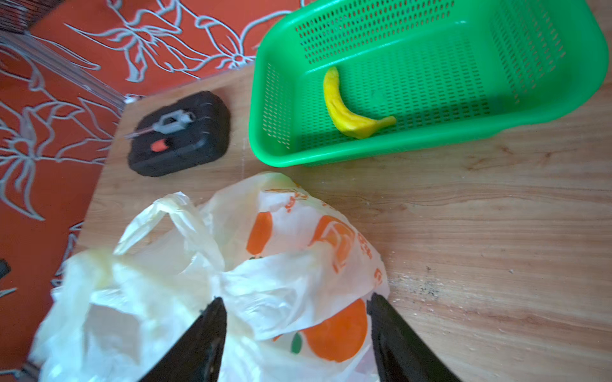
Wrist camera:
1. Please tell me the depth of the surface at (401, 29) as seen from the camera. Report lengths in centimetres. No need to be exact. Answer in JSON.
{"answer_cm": 36}
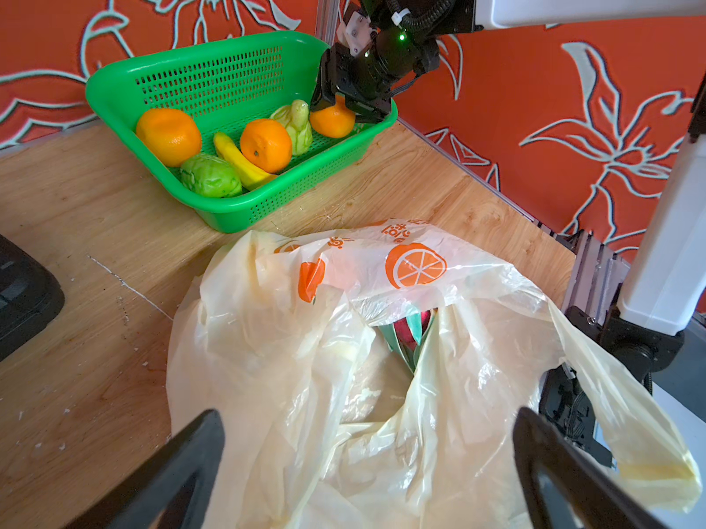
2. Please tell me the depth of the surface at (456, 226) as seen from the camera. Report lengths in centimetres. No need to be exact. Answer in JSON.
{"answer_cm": 52}
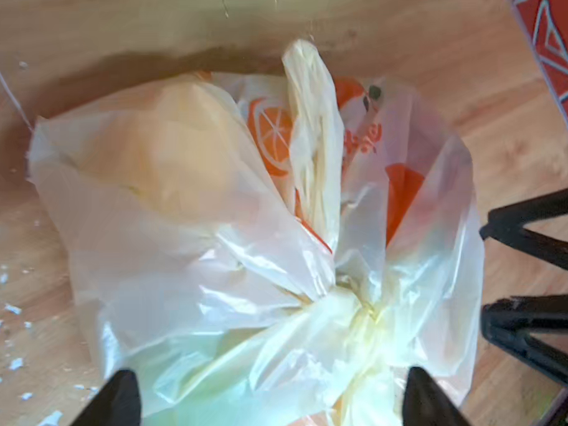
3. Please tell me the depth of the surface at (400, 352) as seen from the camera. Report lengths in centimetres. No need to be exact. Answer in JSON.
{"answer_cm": 25}
